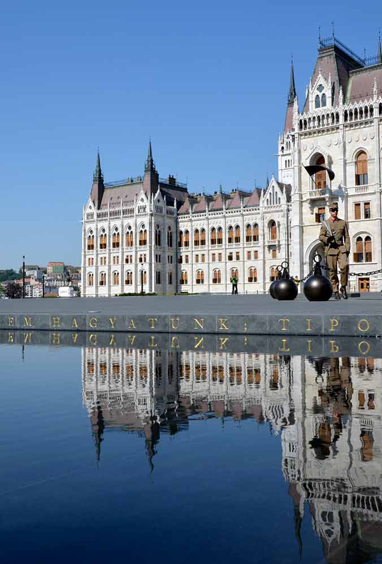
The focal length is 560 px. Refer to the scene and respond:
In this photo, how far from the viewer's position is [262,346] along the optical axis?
1080cm

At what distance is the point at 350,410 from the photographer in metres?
4.91

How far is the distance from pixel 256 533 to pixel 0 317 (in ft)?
49.0

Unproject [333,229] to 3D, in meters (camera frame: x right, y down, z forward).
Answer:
(5.09, -1.87, 20.09)

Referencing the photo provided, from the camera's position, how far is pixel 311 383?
6.37m

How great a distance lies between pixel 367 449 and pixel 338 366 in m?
4.19

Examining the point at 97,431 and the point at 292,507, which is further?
the point at 97,431

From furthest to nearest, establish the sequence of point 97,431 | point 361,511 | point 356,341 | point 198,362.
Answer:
point 356,341
point 198,362
point 97,431
point 361,511

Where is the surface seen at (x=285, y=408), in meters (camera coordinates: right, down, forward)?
(0.85, 1.14, 5.04)

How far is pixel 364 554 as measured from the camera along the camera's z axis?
2248 millimetres

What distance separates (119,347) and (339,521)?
8.76 m

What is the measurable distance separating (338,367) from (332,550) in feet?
18.4

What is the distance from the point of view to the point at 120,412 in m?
4.94

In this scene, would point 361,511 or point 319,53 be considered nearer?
point 361,511

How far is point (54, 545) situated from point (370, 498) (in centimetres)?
154

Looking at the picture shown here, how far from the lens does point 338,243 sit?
792 inches

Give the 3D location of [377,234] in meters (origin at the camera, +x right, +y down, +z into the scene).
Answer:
(14.91, -3.77, 44.78)

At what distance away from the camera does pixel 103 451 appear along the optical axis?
3.68 m

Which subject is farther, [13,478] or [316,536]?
[13,478]

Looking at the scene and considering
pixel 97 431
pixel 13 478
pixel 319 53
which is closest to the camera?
pixel 13 478

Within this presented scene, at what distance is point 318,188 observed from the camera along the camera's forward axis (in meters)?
47.4

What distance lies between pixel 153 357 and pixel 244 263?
223 feet

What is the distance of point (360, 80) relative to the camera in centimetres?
4812
